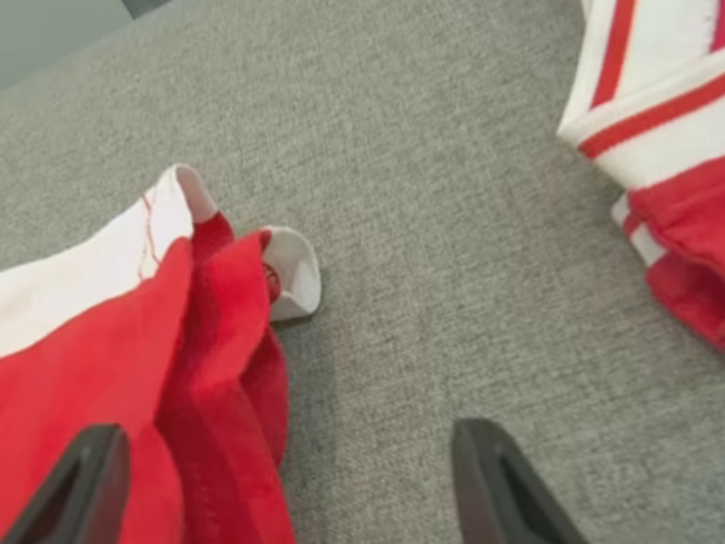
Q1. distance from the spot at pixel [443, 10] to the spot at pixel [488, 176]?
a. 11.1 cm
b. 4.5 cm
c. 7.1 cm
A1. c.

Q2. depth of the spot at pixel [603, 201]
a. 61.5 cm
b. 17.2 cm
c. 32.5 cm
A2. b.

Q3. does the spot at pixel [488, 176] sit further than 8 cm away from the lens
a. Yes
b. No
A3. a.

